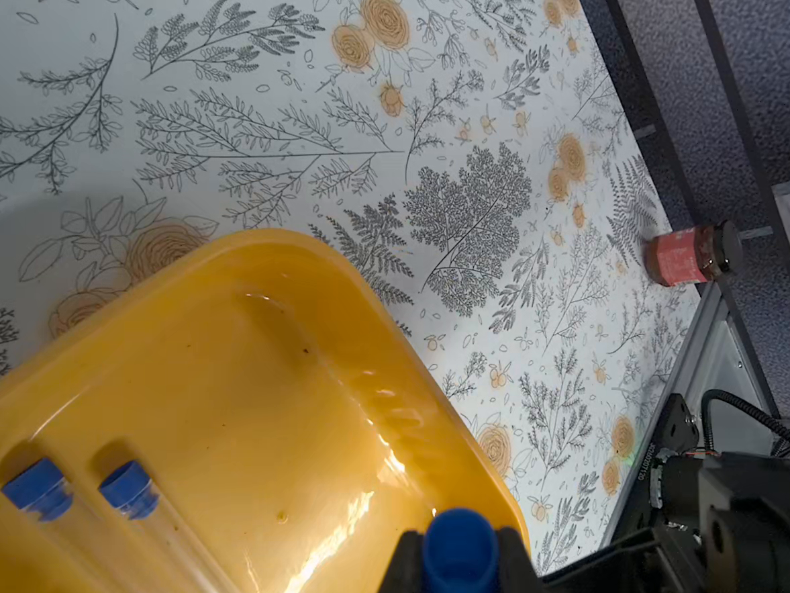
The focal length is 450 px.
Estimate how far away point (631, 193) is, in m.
0.456
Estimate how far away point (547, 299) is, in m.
0.366
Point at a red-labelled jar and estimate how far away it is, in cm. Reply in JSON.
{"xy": [689, 256], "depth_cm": 45.1}
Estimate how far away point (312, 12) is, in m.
0.266
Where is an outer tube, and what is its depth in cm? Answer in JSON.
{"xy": [461, 547], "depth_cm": 8.4}
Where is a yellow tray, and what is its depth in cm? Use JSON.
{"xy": [251, 376], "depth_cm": 22.6}
